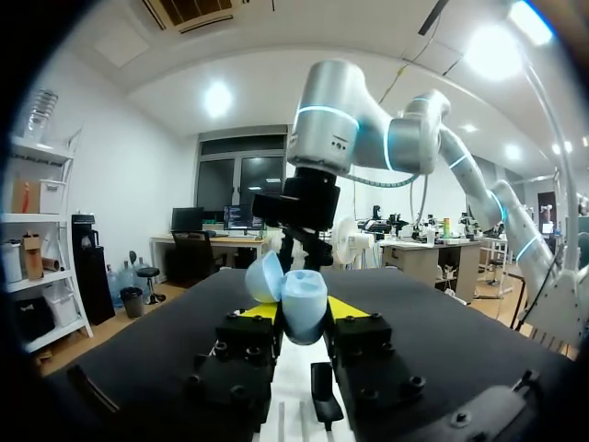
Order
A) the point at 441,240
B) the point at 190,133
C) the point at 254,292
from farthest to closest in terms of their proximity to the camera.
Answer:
the point at 190,133 > the point at 441,240 > the point at 254,292

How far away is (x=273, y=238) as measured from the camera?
2.74 meters

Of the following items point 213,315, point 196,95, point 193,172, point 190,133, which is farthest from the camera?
point 193,172

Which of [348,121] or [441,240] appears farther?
[441,240]

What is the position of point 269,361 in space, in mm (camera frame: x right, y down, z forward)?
(-14, 57, 66)

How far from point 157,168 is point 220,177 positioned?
3.606 ft

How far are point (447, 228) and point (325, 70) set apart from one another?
1784mm

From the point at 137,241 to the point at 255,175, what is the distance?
202.7 centimetres

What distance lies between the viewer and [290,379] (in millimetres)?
164

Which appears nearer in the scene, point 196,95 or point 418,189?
point 196,95

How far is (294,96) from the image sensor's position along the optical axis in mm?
2010

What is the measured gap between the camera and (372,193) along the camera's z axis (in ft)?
8.95

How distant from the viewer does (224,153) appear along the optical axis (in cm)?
293.0

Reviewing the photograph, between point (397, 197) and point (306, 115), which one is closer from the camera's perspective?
point (306, 115)

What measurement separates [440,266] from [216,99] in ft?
10.20

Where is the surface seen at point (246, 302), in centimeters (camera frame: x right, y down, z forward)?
(-12.9, 17.5, 40.1)

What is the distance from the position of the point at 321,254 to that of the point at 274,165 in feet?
9.57

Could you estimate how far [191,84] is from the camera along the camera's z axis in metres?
1.45

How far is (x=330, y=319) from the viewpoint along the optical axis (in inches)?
3.90

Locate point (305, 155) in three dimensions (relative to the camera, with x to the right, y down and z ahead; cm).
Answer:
(0.2, -9.1, 24.0)

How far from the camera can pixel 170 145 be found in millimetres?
2273

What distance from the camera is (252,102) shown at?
207.7 centimetres

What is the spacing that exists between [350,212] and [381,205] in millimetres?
488
